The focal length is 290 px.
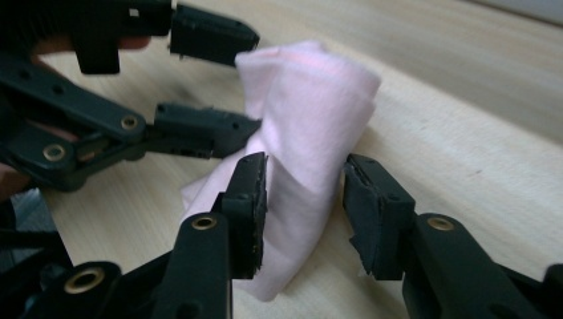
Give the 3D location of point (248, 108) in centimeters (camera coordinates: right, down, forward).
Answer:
(-1.1, -1.8, 10.1)

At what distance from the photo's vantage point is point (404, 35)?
0.442 feet

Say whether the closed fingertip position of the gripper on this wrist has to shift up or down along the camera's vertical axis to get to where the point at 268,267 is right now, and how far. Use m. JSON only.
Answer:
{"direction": "down", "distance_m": 0.029}

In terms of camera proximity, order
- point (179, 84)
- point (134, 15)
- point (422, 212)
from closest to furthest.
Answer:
point (422, 212)
point (134, 15)
point (179, 84)

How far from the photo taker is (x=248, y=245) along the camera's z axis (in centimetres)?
6.9

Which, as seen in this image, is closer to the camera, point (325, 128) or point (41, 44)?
point (325, 128)

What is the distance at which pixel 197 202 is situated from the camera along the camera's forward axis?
0.345 feet

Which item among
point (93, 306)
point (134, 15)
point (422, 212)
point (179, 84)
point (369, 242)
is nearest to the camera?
point (93, 306)

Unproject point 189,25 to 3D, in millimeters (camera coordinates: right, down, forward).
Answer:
(-42, -61, 132)

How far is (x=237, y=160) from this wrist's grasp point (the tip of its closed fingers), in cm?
2.7

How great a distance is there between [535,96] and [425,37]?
4.9cm

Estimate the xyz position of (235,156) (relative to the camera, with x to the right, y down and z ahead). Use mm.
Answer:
(-16, -1, 104)

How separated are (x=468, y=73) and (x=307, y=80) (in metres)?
0.08

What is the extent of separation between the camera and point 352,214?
86mm

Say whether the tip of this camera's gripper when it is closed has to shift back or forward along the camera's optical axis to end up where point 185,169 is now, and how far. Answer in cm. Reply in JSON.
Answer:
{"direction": "forward", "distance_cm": 4.2}

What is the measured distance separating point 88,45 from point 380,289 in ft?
0.52

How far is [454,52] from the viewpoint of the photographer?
0.12 metres

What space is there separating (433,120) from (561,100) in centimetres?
4.2

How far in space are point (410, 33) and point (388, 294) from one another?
11.3cm

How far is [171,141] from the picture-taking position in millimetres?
108

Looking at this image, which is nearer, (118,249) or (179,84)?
(118,249)

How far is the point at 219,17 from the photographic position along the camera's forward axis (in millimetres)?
139

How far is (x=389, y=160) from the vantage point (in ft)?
0.39

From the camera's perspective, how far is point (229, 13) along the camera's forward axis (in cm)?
18.3

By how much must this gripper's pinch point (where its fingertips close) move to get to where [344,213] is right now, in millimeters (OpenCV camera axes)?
(17, 16, 7)

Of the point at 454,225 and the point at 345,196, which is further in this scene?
the point at 345,196

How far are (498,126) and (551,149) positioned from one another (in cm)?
1.7
